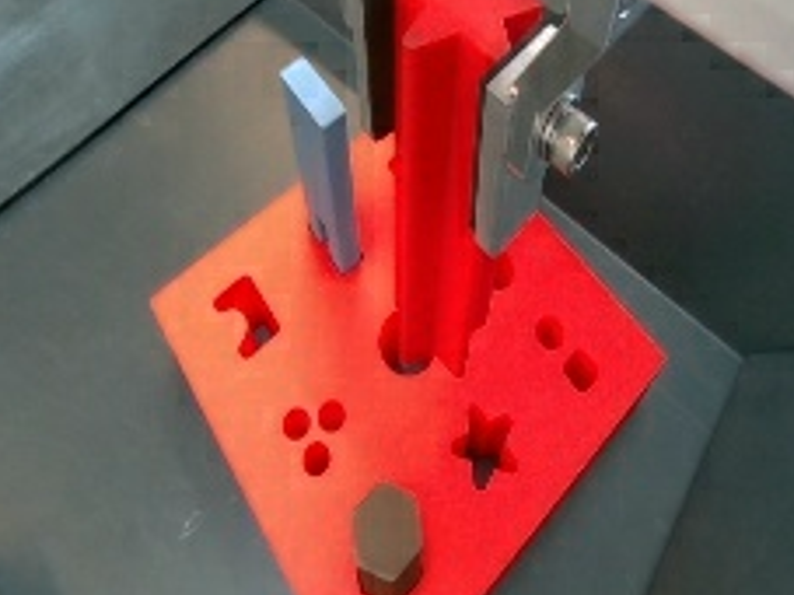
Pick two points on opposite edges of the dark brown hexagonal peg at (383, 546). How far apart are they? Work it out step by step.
Real span ≈ 2.7 cm
Edge pixels: (358, 546), (421, 546)
Apparent span = 421 − 358 = 63 px
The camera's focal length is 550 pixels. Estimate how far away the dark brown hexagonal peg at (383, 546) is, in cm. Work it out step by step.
Distance from the camera = focal length × real span / apparent span = 550 × 2.7 / 63 = 23.6 cm
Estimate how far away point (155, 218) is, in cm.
43.1
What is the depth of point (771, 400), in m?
0.35
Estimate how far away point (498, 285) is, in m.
0.38
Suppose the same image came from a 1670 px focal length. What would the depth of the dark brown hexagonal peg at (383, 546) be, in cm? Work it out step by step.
Distance from the camera = focal length × real span / apparent span = 1670 × 2.7 / 63 = 71.6 cm
